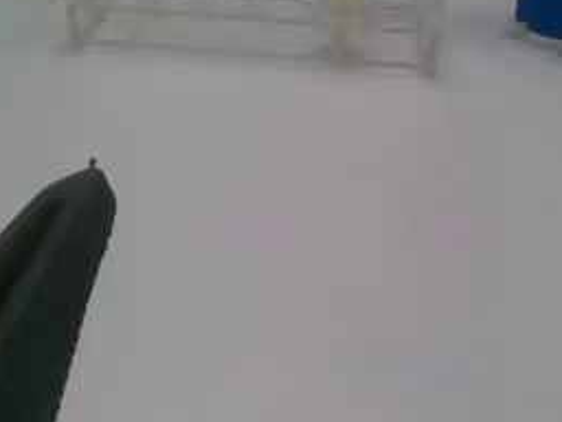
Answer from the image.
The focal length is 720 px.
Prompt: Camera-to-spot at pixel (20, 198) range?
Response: Approximately 35.9cm.

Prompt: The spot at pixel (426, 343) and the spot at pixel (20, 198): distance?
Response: Approximately 20.9cm.

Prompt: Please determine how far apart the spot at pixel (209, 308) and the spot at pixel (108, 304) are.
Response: Approximately 4.3cm.

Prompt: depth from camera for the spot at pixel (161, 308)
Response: Approximately 30.6cm.

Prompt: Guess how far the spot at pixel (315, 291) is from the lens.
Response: Approximately 31.6cm.

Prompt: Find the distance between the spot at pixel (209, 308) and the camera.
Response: Approximately 30.6cm.

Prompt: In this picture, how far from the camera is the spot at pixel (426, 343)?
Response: Approximately 29.3cm.

